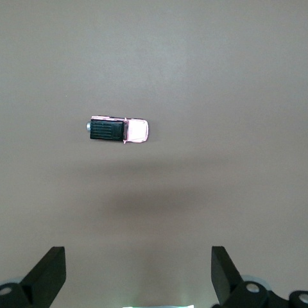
**remaining end effector advance to the pink jeep toy at x=118, y=130?**
approximately 36.7 cm

**Should the end effector go left or right so it's aligned with the pink jeep toy at x=118, y=130?**
left

**In the tool frame, what's the up/down move from the current aim to the pink jeep toy at x=118, y=130?**
8.5 cm up

